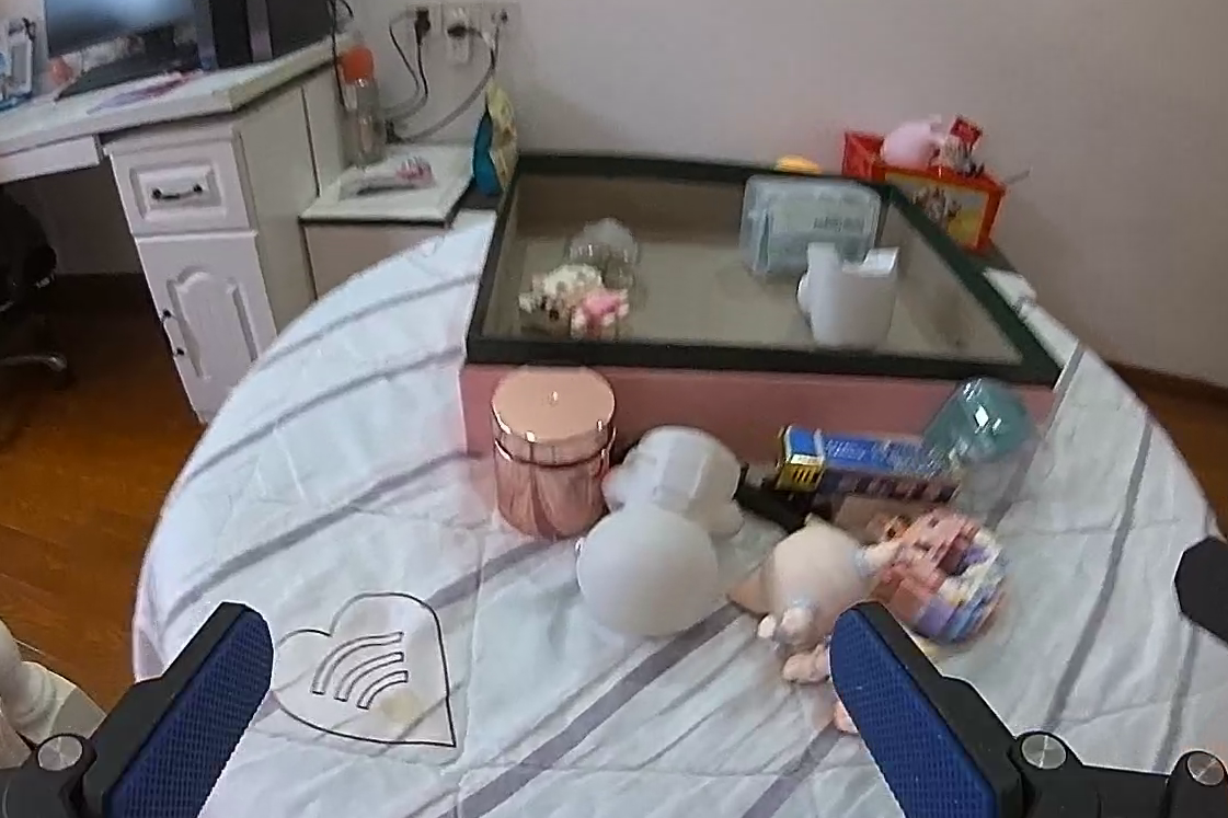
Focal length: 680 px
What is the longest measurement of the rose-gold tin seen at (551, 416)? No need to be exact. About 64 mm.
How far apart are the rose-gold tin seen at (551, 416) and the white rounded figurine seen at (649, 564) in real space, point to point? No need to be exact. Close to 63 mm.
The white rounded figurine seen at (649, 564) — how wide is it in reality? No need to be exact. I'd say 46 mm.
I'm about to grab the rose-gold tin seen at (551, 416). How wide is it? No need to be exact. Best guess: 41 mm.
